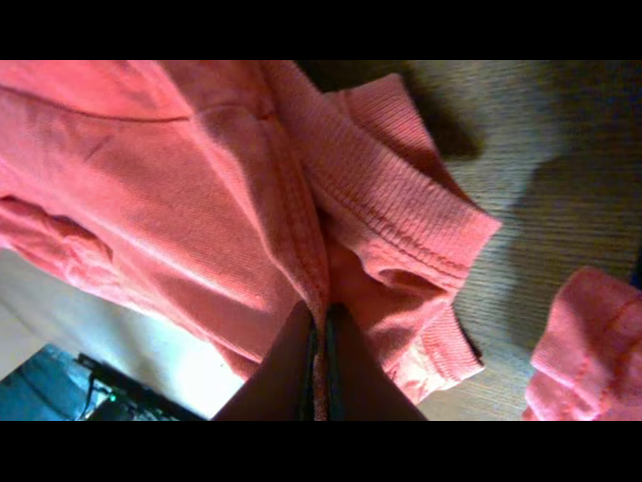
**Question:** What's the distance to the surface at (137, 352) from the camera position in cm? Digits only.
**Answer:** 47.2

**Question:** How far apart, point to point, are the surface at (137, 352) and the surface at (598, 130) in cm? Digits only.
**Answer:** 53.6

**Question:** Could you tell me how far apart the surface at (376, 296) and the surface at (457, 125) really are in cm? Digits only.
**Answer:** 6.0

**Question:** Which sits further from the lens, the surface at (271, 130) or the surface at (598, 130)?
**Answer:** surface at (271, 130)

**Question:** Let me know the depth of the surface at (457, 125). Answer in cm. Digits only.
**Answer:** 10.1

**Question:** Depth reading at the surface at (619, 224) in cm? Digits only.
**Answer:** 9.6

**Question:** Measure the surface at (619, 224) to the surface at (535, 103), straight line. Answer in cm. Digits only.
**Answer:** 4.3

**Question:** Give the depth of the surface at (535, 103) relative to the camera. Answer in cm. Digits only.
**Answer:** 8.9

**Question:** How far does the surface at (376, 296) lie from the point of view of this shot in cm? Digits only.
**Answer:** 11.8

